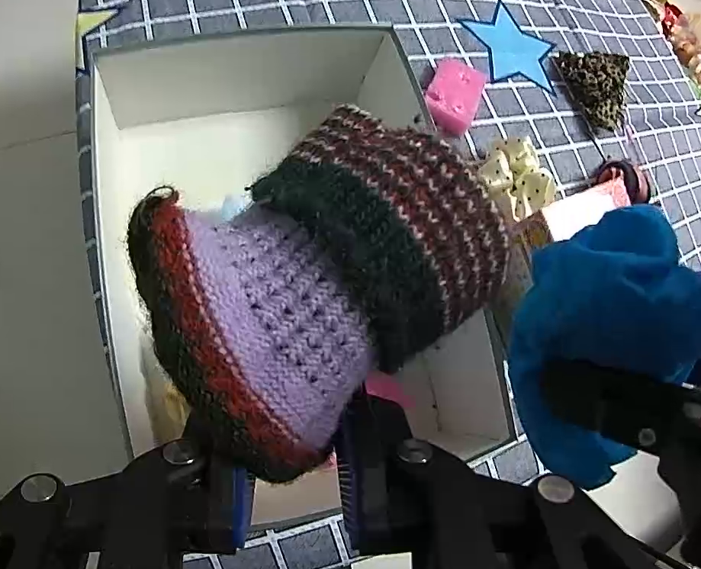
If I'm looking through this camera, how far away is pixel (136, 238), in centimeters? The depth is 7.0 cm.
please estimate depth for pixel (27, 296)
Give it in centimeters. 74.2 cm.
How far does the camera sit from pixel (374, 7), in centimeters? Pixel (374, 7) sits about 40.0 cm away.
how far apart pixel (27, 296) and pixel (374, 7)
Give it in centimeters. 78.7 cm
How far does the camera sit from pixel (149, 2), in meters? 0.341 m from the camera.
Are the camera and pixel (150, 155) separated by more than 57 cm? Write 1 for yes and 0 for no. 0
